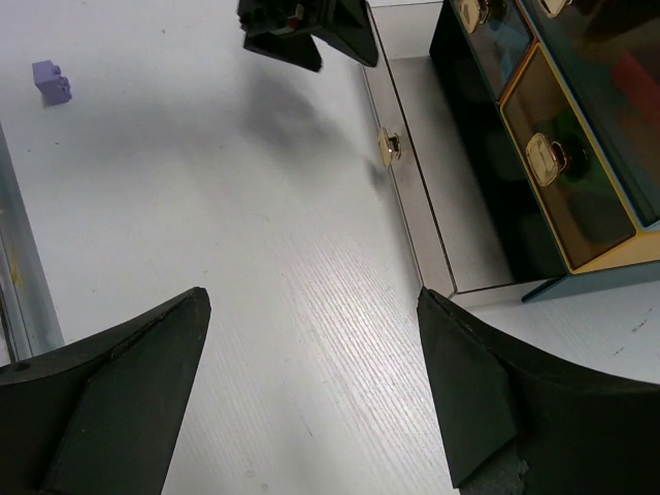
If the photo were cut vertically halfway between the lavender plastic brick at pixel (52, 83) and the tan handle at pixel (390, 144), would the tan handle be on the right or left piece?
right
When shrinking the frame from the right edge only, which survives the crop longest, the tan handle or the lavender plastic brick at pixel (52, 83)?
the lavender plastic brick
